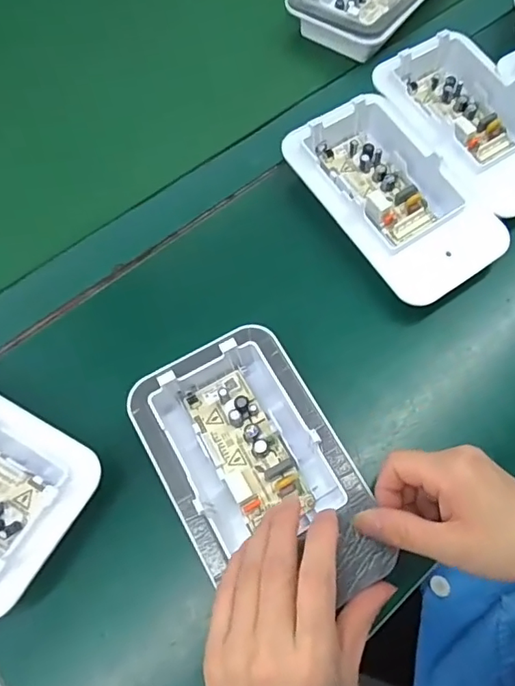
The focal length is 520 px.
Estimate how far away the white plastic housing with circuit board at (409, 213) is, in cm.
39.8
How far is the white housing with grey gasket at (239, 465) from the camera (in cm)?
31.6
